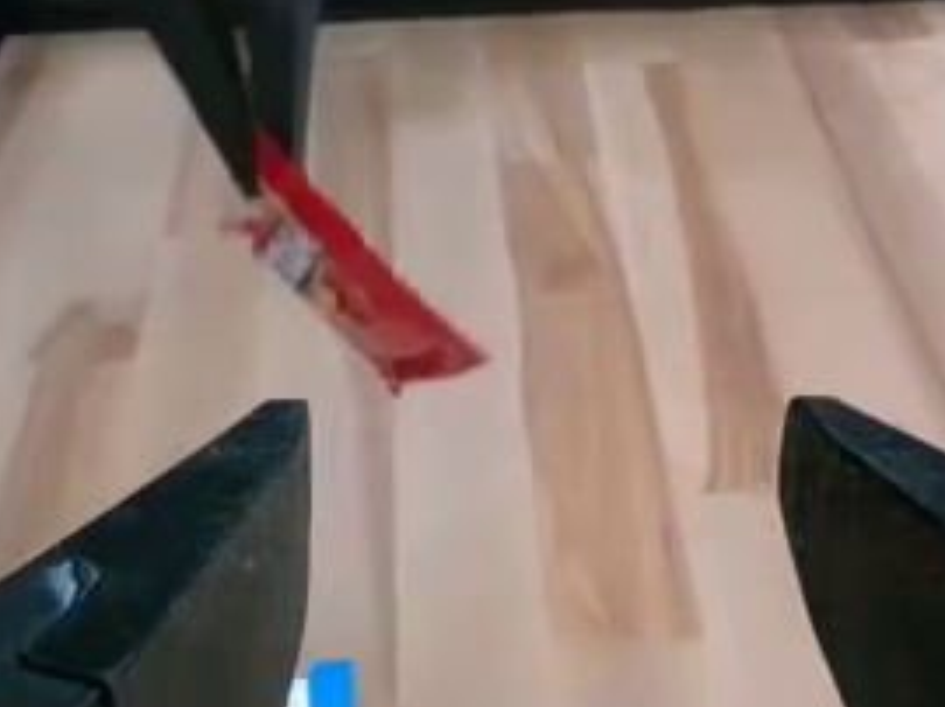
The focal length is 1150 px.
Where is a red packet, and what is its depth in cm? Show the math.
Location: (309, 243)
Edges: (263, 194), (442, 377)
Size in the image = sqrt((442 - 263)^2 + (377 - 194)^2) = 256 px
Real size: about 5.3 cm
Depth = focal length * real size / size in the image = 1150 * 5.3 / 256 = 23.8 cm
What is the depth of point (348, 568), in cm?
33.6
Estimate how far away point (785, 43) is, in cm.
53.5
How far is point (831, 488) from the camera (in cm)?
9.6
